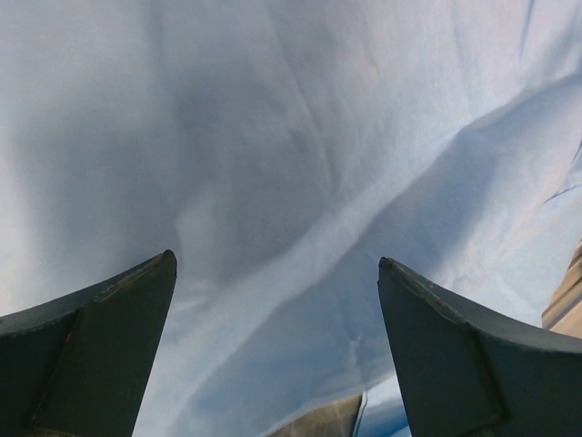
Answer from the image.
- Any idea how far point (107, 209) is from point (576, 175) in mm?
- 283 millimetres.
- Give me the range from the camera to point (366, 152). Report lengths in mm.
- 171 millimetres.
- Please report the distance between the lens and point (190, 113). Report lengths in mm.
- 132 millimetres.
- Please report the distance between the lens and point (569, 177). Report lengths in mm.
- 236 millimetres.
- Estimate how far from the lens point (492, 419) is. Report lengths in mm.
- 67 millimetres.
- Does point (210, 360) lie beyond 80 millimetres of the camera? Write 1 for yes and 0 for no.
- 1
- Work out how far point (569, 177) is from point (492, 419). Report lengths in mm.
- 234 millimetres.
